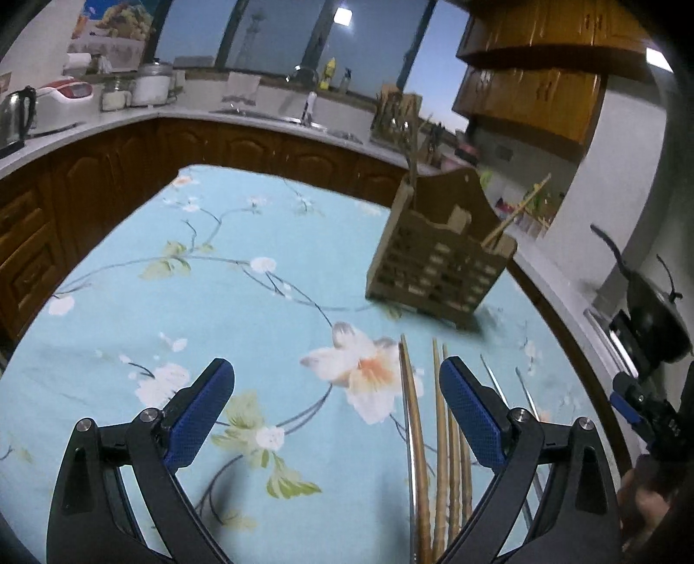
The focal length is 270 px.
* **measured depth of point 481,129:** 1553 millimeters
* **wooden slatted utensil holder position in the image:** 438,264
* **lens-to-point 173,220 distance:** 319 millimeters
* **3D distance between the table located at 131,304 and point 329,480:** 224 millimeters
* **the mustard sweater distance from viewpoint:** not in view
